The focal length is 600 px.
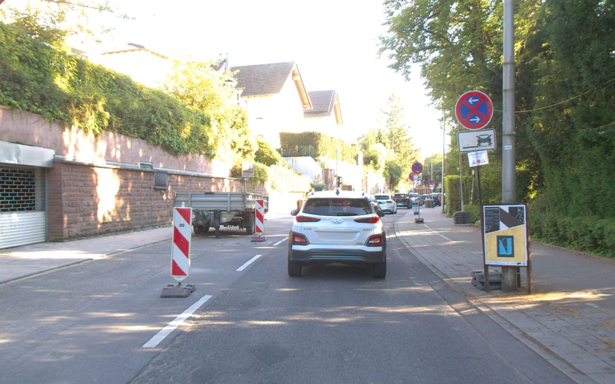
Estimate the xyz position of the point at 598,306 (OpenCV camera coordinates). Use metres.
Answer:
(3.65, 1.37, 7.60)

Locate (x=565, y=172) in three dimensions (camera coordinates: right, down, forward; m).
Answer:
(6.78, -0.48, 15.89)

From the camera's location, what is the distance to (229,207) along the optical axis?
20308 mm

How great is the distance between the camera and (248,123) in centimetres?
5321

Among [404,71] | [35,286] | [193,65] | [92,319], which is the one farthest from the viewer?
[193,65]

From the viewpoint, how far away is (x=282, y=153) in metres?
63.3

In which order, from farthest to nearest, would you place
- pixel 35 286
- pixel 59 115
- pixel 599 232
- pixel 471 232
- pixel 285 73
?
pixel 285 73, pixel 471 232, pixel 59 115, pixel 599 232, pixel 35 286

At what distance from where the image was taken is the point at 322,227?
1032cm

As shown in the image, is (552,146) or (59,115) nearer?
(552,146)

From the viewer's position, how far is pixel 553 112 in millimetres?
15726

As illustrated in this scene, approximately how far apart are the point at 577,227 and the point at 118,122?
16.7 meters

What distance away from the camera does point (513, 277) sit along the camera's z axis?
994cm

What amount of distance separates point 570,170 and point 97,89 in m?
16.3

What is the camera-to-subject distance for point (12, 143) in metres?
15.3

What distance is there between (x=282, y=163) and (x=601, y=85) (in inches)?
1932

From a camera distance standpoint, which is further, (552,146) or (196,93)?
(196,93)

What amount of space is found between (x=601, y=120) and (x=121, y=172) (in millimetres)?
15775

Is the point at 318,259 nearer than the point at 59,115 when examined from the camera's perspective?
Yes

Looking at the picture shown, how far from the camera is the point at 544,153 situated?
55.7ft

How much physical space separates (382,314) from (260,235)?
1394 centimetres

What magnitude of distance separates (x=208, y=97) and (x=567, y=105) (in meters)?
25.8

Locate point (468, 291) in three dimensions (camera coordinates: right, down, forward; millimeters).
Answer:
(2446, 1433, 9140)

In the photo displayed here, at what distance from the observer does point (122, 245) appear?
1706cm
